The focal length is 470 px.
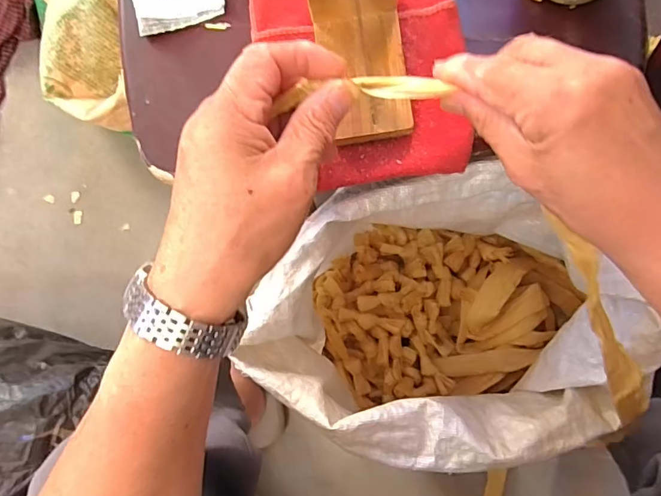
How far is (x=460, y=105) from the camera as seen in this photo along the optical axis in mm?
253

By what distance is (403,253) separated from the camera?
0.55 metres

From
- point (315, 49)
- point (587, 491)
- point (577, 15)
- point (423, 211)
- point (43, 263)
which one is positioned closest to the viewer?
point (315, 49)

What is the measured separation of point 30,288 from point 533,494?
0.90m

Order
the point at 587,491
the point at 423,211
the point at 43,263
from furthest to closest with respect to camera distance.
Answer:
the point at 43,263
the point at 587,491
the point at 423,211

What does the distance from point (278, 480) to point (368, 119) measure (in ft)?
2.06

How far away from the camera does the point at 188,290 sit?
0.21 m

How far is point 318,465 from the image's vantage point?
737mm

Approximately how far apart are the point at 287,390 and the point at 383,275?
0.677 ft

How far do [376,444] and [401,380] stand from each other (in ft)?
0.52

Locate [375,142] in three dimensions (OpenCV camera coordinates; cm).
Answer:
(3.3, -7.5, 33.0)

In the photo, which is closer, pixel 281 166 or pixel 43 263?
pixel 281 166

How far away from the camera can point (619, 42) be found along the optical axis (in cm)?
32.1

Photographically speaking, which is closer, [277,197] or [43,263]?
[277,197]

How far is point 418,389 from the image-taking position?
548 millimetres

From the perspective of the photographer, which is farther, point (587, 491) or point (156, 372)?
point (587, 491)

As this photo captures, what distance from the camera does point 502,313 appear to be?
527 mm

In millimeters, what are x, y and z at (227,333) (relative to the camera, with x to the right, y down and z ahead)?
(-49, 42, 232)

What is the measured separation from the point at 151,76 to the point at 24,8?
2.241 feet

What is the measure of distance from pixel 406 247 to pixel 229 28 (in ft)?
1.00

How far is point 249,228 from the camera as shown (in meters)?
0.21

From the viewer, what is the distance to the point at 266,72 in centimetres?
22.1

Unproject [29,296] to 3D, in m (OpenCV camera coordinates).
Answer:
(-0.516, 0.084, 0.850)
